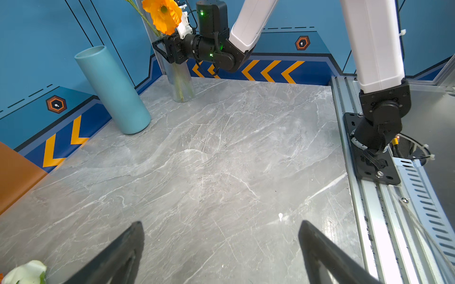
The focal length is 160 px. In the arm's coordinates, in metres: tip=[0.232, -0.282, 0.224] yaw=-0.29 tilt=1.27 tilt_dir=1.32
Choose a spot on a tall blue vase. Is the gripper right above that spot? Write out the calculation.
Tall blue vase: at (109, 82)
Going straight down, the gripper lands at: (237, 281)
Gap right in the picture: about -0.276 m
Gap up in the picture: about 0.343 m
Picture right, in the arm's axes = (cos(yaw), sin(yaw)) = (cos(-0.29), sin(-0.29)) = (0.958, -0.286)
Picture up, in the arm's axes = (-sin(yaw), cos(yaw)) = (0.286, 0.958)
Move = gap right * picture right + gap up * picture up = -0.276 * (0.958, -0.286) + 0.343 * (0.286, 0.958) = (-0.166, 0.408) m
New position = tip + move = (0.232, -0.282) + (-0.166, 0.408) = (0.066, 0.126) m
Length of the move = sqrt((-0.166)^2 + 0.408^2) = 0.440 m
Lined up (within 0.02 m)? 0.440 >= 0.02, so no
